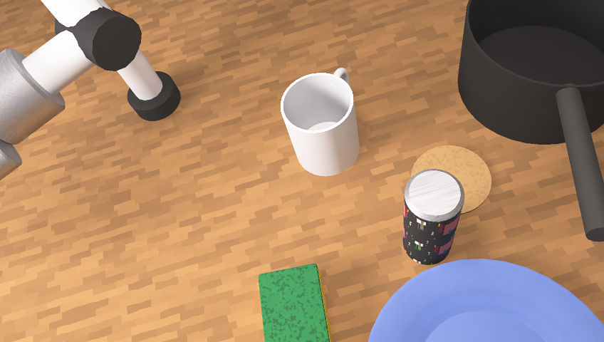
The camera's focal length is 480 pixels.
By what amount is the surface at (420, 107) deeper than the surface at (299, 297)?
0.132 meters
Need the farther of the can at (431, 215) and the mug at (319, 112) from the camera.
The mug
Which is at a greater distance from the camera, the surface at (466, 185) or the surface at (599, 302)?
The surface at (466, 185)
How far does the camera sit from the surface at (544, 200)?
0.551 meters
